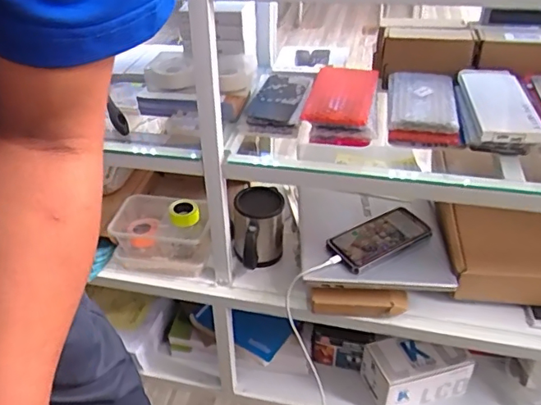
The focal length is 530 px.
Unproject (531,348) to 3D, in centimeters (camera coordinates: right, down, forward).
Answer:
(36.9, 20.7, 77.4)

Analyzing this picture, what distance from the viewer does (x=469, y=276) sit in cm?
85.2

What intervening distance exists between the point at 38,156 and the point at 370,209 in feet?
2.308

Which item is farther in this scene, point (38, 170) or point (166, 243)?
point (166, 243)

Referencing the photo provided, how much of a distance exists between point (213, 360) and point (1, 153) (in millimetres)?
811

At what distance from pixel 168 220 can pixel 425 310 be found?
0.444m

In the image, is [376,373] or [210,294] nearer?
[210,294]

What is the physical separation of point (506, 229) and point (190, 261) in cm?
49.2

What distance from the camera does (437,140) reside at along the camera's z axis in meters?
0.756

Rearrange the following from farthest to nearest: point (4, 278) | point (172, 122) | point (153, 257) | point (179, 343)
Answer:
point (179, 343) > point (153, 257) > point (172, 122) > point (4, 278)

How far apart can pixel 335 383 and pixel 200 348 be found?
0.909 feet

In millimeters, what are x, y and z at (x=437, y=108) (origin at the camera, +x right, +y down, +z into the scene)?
(246, -139, 795)

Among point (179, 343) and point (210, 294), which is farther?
point (179, 343)

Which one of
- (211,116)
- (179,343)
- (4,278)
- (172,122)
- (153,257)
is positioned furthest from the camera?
(179,343)

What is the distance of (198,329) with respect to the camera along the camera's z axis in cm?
106.9

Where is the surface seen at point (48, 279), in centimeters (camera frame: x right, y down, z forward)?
(-13.5, 4.7, 31.0)

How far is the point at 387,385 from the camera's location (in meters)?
0.960

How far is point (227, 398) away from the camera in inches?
40.77

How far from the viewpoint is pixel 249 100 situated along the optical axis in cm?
85.4

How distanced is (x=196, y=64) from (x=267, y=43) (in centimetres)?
34.8

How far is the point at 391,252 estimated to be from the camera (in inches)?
32.50

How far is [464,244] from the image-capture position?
854 millimetres

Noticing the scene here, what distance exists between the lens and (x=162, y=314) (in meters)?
1.106
